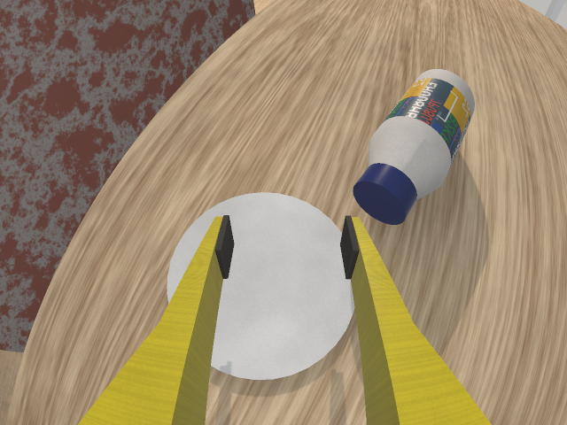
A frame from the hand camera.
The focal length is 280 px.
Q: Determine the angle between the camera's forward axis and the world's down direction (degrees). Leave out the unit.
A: 25
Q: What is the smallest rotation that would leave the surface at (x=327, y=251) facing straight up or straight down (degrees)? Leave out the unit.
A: 0
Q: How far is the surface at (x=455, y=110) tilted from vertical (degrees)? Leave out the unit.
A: 63
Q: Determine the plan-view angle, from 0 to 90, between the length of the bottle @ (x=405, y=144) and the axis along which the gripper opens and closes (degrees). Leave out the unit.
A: 52
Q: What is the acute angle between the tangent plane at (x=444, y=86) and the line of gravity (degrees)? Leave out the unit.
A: 85
